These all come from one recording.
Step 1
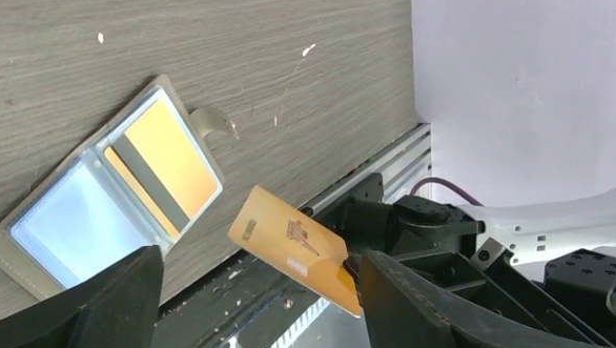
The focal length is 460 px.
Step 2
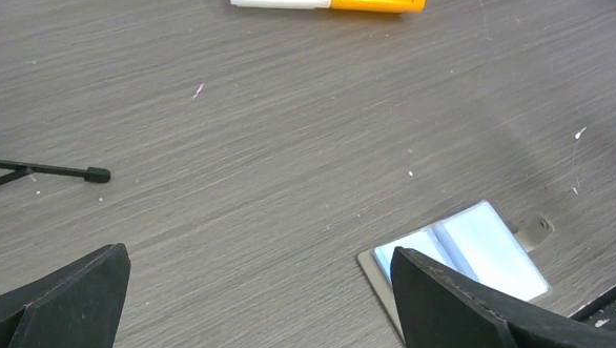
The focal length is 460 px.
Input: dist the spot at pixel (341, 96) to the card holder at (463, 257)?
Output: 22 centimetres
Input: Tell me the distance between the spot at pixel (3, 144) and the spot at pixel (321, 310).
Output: 33 centimetres
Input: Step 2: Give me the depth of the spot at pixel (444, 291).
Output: 11 centimetres
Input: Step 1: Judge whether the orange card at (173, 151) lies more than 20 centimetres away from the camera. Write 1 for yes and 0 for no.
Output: 1
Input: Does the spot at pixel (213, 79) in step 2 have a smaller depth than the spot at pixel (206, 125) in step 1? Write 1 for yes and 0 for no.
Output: 0
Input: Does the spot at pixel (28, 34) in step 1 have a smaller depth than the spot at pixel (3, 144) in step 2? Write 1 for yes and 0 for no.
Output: 1
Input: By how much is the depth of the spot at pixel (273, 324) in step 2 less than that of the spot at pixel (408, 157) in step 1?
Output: 35 centimetres
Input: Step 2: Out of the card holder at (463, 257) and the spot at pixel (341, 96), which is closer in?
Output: the card holder at (463, 257)
